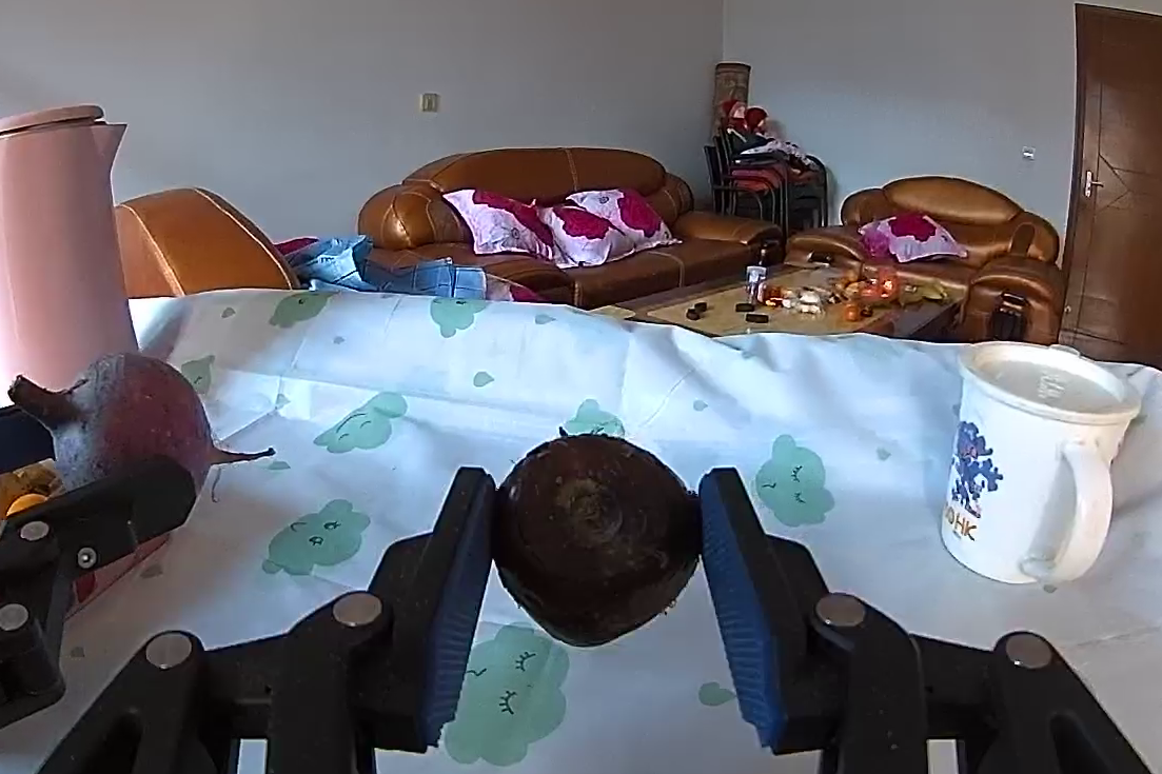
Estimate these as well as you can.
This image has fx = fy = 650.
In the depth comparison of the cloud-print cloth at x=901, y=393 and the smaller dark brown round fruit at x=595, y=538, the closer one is the smaller dark brown round fruit.
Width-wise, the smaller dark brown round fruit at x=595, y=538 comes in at 0.039 meters.
